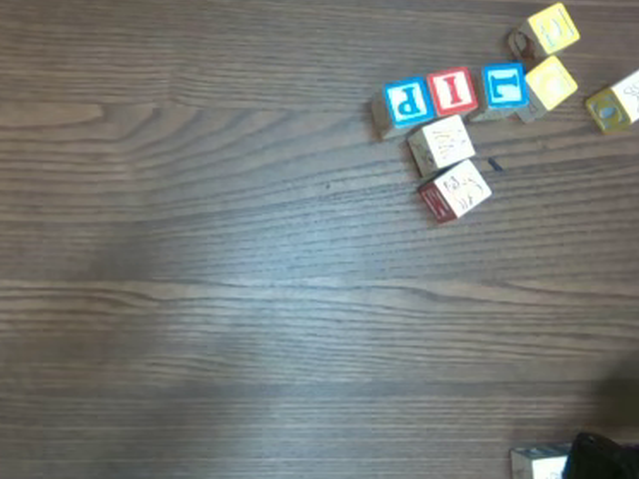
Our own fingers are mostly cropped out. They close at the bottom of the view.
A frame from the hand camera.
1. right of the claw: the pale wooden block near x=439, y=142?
yes
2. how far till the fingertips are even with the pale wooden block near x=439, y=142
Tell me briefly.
305 mm more.
